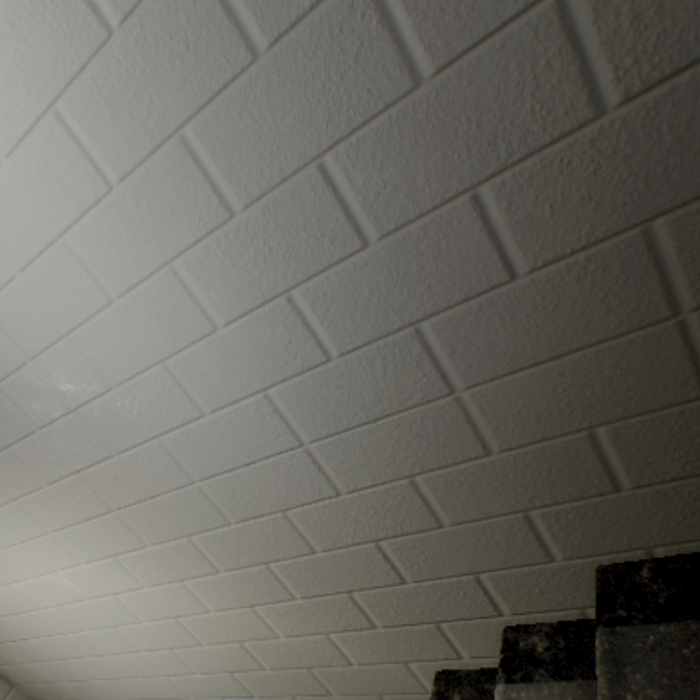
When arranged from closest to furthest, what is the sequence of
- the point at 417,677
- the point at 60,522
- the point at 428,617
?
1. the point at 428,617
2. the point at 417,677
3. the point at 60,522

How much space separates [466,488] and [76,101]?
3.53ft

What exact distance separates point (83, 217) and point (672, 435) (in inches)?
48.2

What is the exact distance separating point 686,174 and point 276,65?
625 millimetres

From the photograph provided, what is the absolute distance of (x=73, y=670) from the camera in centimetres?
257

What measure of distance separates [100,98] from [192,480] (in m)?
0.93

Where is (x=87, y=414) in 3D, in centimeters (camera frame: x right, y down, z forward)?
(-72, 18, 154)

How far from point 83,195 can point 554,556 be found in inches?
50.1

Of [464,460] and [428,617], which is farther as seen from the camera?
[428,617]

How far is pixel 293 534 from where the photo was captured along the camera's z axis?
60.4 inches

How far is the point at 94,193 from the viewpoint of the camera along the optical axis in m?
1.19

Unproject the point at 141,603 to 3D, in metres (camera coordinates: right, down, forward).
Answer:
(-0.77, 0.94, 2.01)

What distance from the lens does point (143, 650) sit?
2.21 meters

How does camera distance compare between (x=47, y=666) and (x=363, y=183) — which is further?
(x=47, y=666)

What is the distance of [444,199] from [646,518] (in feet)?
2.49

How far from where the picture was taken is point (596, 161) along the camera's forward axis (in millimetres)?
893

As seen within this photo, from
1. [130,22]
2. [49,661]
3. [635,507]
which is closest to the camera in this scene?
[130,22]

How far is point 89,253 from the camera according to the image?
127 cm

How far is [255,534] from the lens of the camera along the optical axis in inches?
62.5

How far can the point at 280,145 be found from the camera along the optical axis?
103cm

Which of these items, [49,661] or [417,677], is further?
[49,661]

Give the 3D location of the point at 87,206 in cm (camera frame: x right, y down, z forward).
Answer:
(-53, -28, 121)

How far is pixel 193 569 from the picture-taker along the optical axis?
178cm
